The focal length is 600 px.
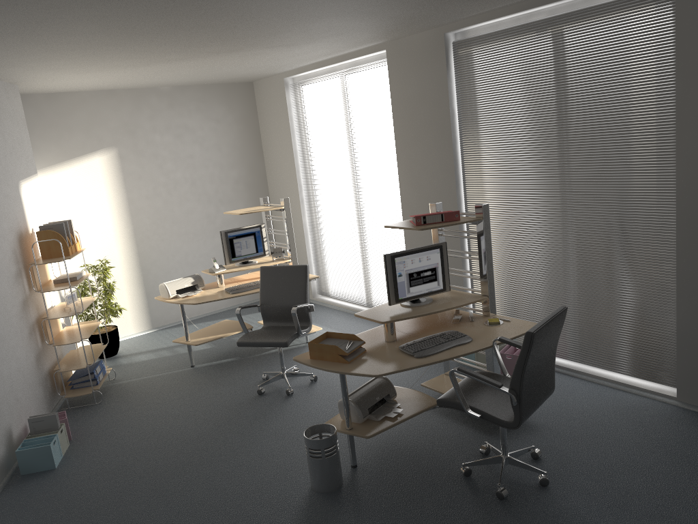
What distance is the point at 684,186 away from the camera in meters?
3.99

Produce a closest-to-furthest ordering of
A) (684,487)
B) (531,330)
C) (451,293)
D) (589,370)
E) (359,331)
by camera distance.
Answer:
(531,330), (684,487), (451,293), (589,370), (359,331)

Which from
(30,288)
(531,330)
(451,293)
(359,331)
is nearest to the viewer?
(531,330)

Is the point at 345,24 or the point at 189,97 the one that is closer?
the point at 345,24

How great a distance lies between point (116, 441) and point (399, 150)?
3.73 metres

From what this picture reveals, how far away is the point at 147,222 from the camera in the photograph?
7556 mm

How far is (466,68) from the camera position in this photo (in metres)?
5.32

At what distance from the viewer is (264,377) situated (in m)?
5.67

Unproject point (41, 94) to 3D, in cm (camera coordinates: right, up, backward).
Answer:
(-342, 186, -672)

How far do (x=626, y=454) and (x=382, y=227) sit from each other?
3617 millimetres

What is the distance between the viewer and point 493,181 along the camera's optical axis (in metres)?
5.36

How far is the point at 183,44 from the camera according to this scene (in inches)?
185

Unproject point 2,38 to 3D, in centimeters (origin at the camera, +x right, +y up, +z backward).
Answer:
(-216, 139, -376)

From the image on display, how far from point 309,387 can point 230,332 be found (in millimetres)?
1338

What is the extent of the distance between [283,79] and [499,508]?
581cm

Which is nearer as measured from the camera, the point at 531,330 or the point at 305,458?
the point at 531,330

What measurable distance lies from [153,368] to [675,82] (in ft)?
17.5

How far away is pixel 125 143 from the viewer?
731 centimetres

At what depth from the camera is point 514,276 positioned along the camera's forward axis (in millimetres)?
5391

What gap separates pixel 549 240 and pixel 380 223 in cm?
220

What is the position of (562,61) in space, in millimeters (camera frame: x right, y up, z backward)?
(1614, 1515, -4579)

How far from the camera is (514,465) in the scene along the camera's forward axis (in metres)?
3.71

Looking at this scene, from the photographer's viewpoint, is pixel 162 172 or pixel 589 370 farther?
pixel 162 172
